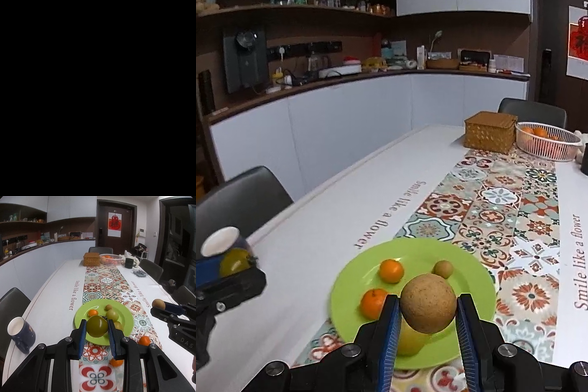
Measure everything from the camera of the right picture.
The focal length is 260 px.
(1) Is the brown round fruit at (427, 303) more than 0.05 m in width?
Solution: no
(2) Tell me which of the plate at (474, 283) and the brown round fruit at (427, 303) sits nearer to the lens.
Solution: brown round fruit
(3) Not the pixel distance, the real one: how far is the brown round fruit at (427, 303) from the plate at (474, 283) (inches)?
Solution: 9.9
